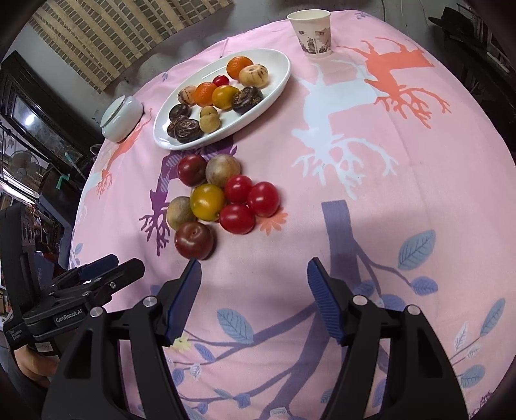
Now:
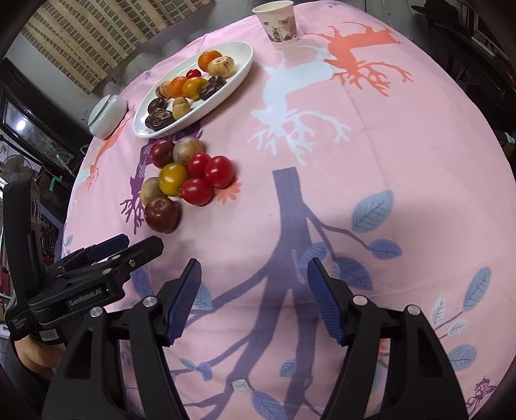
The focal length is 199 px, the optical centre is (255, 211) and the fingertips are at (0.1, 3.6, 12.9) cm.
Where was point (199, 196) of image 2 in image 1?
[240, 225]
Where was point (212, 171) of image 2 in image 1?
[257, 200]
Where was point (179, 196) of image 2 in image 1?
[214, 221]
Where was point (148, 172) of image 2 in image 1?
[173, 188]
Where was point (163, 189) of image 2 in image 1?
[196, 212]
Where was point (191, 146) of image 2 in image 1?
[228, 167]
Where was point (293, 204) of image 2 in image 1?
[344, 240]
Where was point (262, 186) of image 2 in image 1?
[311, 218]
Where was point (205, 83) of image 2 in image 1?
[239, 94]
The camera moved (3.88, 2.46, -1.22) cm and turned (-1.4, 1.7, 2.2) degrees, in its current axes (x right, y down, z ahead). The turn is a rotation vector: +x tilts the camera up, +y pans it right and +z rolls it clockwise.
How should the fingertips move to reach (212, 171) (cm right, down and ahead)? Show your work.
In image 1: (257, 200)
Lens distortion: small
Without the rotation = (257, 200) rotated by (1.4, -1.7, -2.2) degrees = (251, 195)
Shift in x = 251 - 212 = 39 px
Pixels from centre = 251 - 255 = -4 px
Depth = (focal length × move right - pixels from centre × move ahead) / shift = (199 × 3.88 - (-4) × (-1.22)) / 39 = (772.12 - 4.88) / 39 = 767.24 / 39 = 19.7 cm
Right of the camera ≈ -4.4 cm
Down from the camera ≈ -4.1 cm
Offset = (right, down, depth) - fingertips = (-4.4, -4.1, 19.7) - (0.1, 3.6, 12.9) = (-4.5, -7.7, 6.8) cm
Between the fingers? no
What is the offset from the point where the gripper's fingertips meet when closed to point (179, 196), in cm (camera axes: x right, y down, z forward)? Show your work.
In image 1: (214, 221)
Lens distortion: too large to triangulate
Depth by eye ≈ 21.5 cm
Right of the camera ≈ -8.7 cm
Down from the camera ≈ -1.7 cm
Offset = (right, down, depth) - fingertips = (-8.7, -1.7, 21.5) - (0.1, 3.6, 12.9) = (-8.8, -5.3, 8.6) cm
Between the fingers? no
